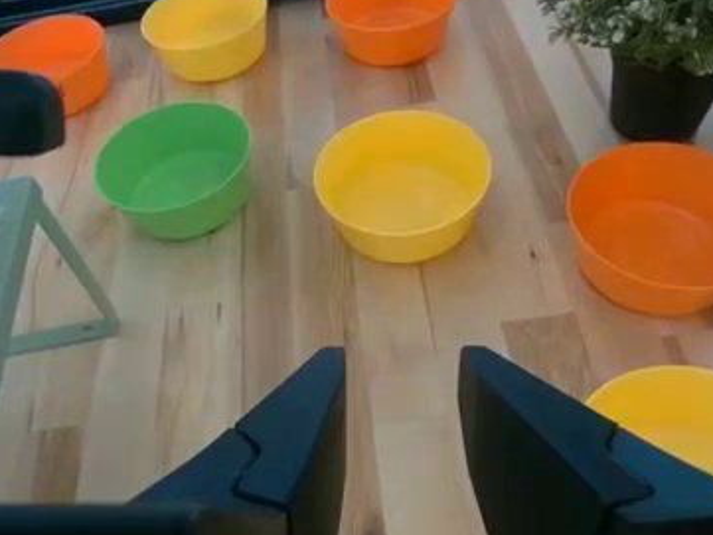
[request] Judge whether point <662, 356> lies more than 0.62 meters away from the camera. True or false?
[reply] False.
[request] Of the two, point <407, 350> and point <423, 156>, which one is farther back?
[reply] Point <423, 156>.
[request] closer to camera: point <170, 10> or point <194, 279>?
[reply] Point <194, 279>.
